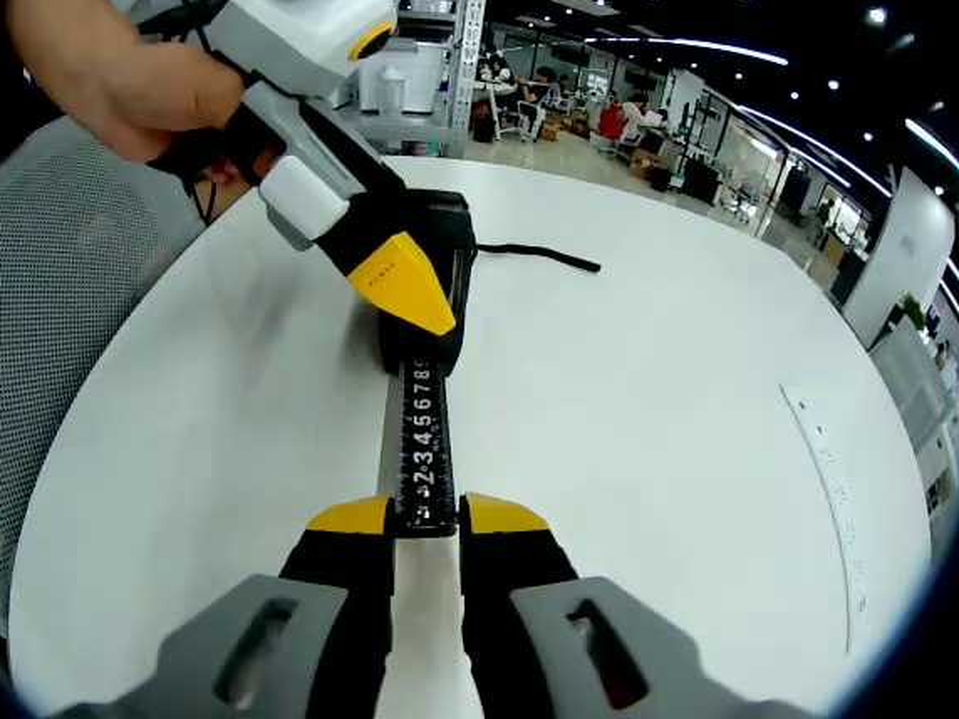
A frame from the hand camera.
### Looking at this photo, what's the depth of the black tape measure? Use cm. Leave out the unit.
11.5

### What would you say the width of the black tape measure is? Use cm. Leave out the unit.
1.9

